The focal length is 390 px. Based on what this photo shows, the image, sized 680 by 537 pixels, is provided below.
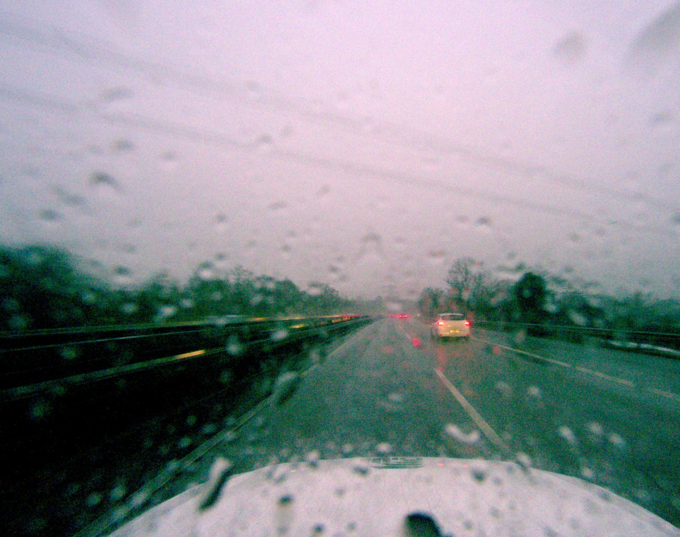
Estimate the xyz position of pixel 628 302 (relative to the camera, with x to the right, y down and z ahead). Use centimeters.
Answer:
(2607, 290, 3251)

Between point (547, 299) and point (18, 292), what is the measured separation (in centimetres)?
3831

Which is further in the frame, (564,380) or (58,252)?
(58,252)

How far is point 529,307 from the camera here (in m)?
33.9

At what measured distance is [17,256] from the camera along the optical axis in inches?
1058

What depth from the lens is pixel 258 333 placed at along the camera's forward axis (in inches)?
556

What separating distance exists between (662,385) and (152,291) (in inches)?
1520

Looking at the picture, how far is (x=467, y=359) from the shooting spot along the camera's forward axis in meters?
18.4

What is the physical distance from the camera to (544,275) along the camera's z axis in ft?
106

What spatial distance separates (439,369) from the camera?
9.77 metres

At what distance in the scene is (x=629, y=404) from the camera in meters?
5.60

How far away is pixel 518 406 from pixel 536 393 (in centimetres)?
105

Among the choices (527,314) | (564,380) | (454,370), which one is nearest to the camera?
(564,380)

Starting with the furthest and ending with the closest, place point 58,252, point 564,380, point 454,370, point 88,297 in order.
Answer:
point 88,297
point 58,252
point 454,370
point 564,380

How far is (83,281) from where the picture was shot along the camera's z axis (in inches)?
1149

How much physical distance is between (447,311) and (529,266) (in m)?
19.9

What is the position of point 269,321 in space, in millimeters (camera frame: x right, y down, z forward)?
(-2643, 2024, 15468)

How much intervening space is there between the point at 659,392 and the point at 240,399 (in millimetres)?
7660

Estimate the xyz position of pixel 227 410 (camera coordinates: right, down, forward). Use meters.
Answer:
(-1.76, 2.24, 6.35)

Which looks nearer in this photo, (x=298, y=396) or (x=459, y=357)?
(x=298, y=396)

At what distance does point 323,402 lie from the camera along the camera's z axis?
21.7 ft

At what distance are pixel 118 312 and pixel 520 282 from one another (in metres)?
34.1

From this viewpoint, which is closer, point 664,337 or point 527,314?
point 664,337
